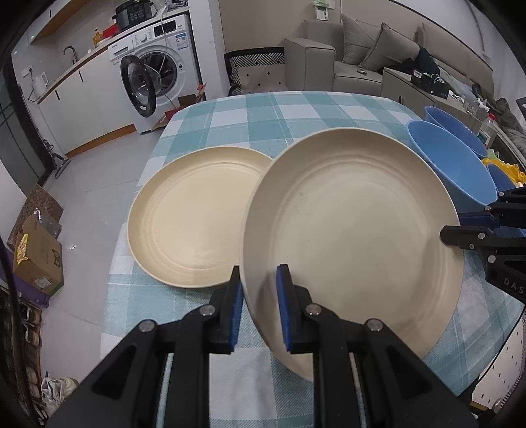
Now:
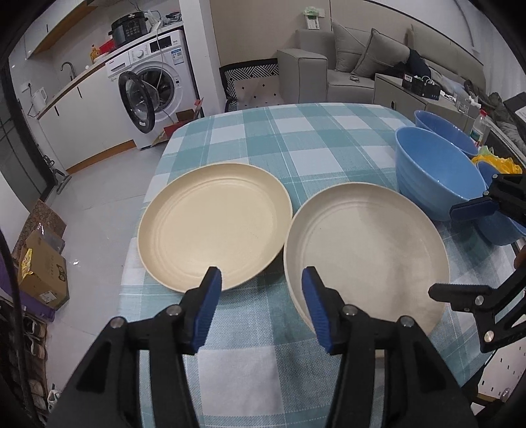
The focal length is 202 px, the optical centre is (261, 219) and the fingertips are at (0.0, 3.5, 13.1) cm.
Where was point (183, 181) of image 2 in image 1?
[180, 165]
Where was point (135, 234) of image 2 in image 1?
[126, 219]
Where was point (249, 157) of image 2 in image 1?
[250, 142]
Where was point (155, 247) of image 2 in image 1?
[145, 234]
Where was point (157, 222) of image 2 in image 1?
[150, 207]
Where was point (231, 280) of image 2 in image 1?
[222, 272]
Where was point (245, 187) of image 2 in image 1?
[245, 172]
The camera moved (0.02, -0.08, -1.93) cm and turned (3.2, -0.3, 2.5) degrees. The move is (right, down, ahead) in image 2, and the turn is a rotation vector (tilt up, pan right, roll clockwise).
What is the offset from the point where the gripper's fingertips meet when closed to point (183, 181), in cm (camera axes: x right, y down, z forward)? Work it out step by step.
Same point in image 1: (180, 165)
Lens distortion: small
Corrected for the turn = (180, 165) rotated by (-3.2, 0.3, -2.5) degrees = (180, 181)
Parallax in x = 180 - 183 = -3 px, too small to triangulate
Estimated depth ≈ 29.0 cm
Right of the camera ≈ -11.9 cm
Down from the camera ≈ -5.7 cm
Offset = (right, down, depth) - fingertips = (-11.9, -5.7, 29.0) - (0.0, 3.5, 13.1) = (-11.9, -9.2, 15.9) cm
Between the fingers? no
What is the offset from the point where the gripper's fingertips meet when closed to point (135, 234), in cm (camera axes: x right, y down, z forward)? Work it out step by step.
Same point in image 1: (126, 219)
Lens distortion: too large to triangulate
Estimated depth ≈ 26.2 cm
Right of the camera ≈ -19.0 cm
Down from the camera ≈ 2.3 cm
Offset = (right, down, depth) - fingertips = (-19.0, 2.3, 26.2) - (0.0, 3.5, 13.1) = (-19.0, -1.2, 13.1) cm
Between the fingers? no
